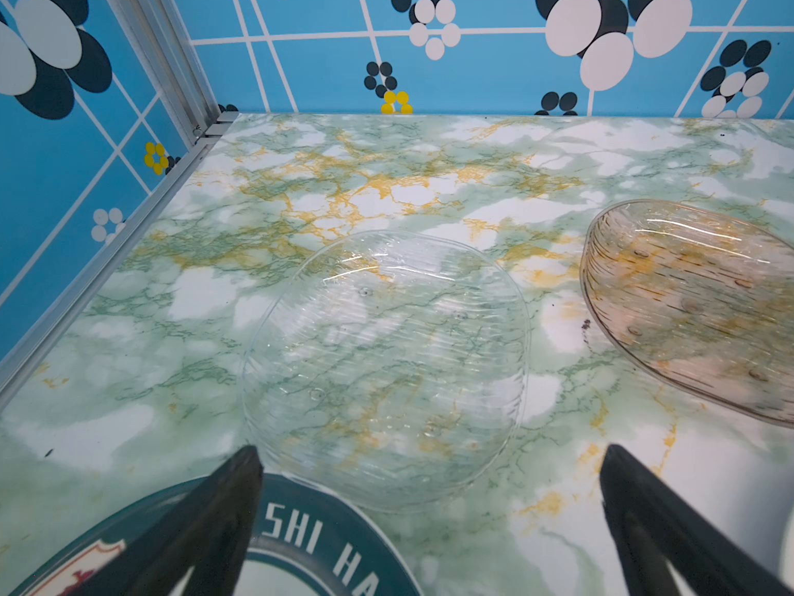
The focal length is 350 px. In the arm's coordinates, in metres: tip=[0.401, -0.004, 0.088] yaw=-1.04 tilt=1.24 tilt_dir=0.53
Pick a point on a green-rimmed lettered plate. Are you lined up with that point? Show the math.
Green-rimmed lettered plate: at (308, 539)
Where the gripper would land if it went straight down: (424, 525)
Gap right in the picture ≈ -0.049 m
Gap up in the picture ≈ -0.005 m
Picture right, in the arm's axes = (cos(yaw), sin(yaw)) = (cos(-1.04), sin(-1.04)) = (0.506, -0.862)
Picture up, in the arm's axes = (-sin(yaw), cos(yaw)) = (0.862, 0.506)
Move = gap right * picture right + gap up * picture up = -0.049 * (0.506, -0.862) + (-0.005) * (0.862, 0.506) = (-0.029, 0.040) m
Goal = tip + move = (0.401, -0.004) + (-0.029, 0.040) = (0.372, 0.036) m
Distance to move = sqrt((-0.029)^2 + 0.040^2) = 0.049 m
Lined up (within 0.02 m)? 0.049 >= 0.02, so no
